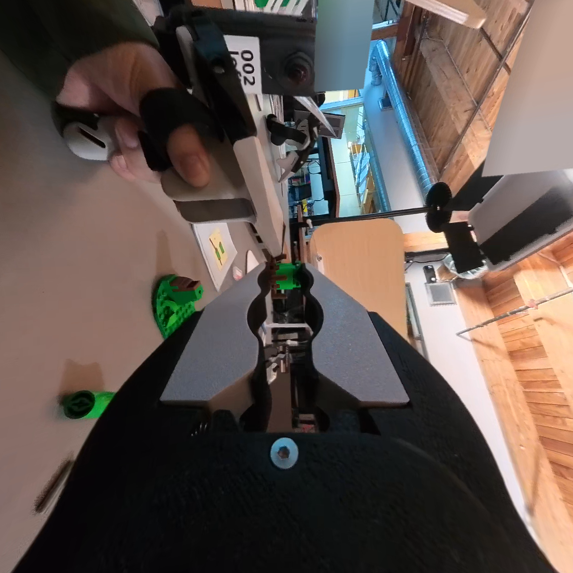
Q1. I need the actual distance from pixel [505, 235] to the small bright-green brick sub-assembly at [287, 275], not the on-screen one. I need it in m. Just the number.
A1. 0.756

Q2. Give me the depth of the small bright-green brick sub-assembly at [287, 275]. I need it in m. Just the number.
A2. 0.139

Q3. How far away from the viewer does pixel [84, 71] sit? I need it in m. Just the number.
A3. 0.125

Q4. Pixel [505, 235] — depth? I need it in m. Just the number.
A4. 0.623

